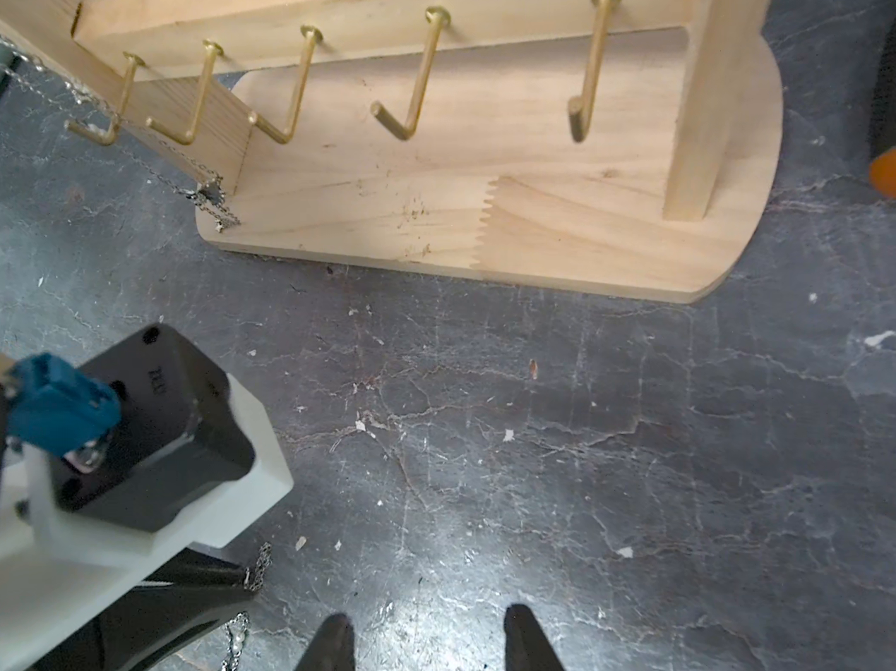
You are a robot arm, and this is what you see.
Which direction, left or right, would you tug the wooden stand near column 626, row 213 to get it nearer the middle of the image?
Left.
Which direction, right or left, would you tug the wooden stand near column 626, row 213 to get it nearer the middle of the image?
Left.
